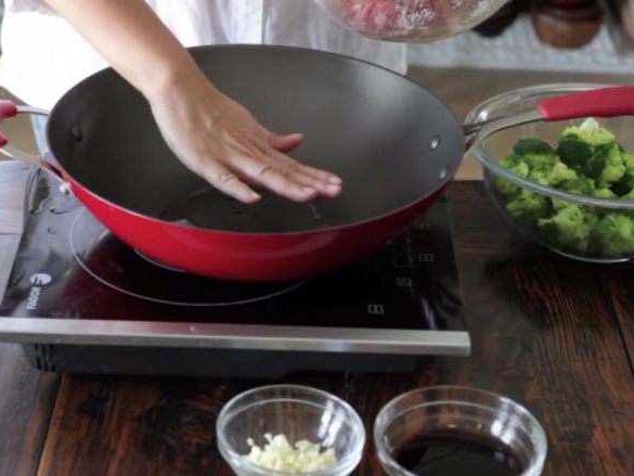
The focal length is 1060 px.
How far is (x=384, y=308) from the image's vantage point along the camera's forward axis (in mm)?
915

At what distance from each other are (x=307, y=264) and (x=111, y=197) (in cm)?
26

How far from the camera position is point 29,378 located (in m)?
0.90

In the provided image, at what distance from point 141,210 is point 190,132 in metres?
0.12

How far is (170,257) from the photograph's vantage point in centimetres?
88

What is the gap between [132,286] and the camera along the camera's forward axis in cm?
92

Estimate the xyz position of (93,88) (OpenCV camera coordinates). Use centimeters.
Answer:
(-22, -15, 104)

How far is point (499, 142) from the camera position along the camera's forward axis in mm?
1182

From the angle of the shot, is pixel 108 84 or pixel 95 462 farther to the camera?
pixel 108 84

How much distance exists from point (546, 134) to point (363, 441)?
21.1 inches

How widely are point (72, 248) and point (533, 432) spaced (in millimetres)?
441

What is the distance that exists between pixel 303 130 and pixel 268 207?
0.12 m

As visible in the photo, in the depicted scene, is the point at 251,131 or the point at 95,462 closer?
the point at 95,462

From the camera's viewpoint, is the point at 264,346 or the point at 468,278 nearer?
the point at 264,346

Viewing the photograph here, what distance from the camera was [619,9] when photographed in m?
2.44

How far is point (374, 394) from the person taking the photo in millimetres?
905

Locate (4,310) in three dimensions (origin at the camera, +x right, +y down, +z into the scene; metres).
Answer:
(-0.26, 0.06, 0.88)

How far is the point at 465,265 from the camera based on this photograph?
108cm

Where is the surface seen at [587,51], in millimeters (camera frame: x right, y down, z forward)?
(645, -444, 2526)

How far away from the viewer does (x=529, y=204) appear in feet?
3.52

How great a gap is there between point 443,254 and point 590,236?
16cm
